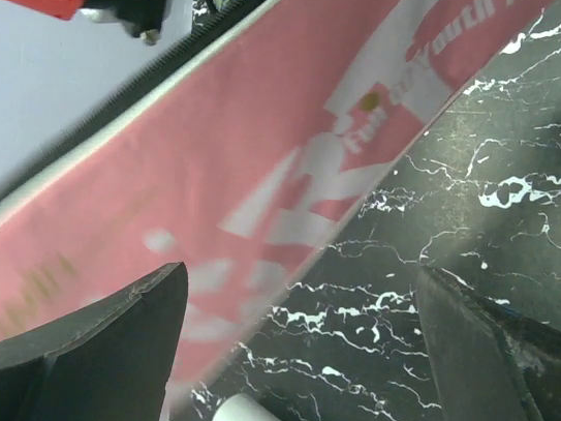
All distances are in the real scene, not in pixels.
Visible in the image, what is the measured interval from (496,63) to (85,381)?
0.399 m

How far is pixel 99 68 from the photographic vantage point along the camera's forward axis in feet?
2.189

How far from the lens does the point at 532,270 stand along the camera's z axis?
0.341m

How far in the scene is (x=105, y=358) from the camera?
0.091m

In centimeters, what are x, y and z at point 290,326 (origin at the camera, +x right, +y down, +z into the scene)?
(1.3, 13.9, 53.6)

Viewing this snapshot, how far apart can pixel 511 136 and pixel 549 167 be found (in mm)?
41

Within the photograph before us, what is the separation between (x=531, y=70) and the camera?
354mm

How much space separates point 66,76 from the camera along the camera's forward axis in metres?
0.635

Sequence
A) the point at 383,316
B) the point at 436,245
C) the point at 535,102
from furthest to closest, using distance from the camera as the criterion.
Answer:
the point at 383,316
the point at 436,245
the point at 535,102

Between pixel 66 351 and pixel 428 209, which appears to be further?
pixel 428 209

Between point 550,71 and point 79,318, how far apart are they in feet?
1.244

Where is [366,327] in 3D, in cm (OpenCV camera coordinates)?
(8.9, 12.0, 45.5)

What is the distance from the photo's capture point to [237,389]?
60.5 centimetres

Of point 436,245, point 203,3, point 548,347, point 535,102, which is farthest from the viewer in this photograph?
point 203,3

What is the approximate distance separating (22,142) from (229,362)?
0.399 meters

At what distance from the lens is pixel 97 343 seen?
88mm

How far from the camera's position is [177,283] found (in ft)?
0.459

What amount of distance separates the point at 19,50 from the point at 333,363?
1.813ft

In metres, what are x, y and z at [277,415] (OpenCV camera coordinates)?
(-0.003, 0.251, 0.543)

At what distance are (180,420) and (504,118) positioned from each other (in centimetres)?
62.9

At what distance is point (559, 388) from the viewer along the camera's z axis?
0.204ft

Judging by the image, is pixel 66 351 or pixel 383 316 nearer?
pixel 66 351
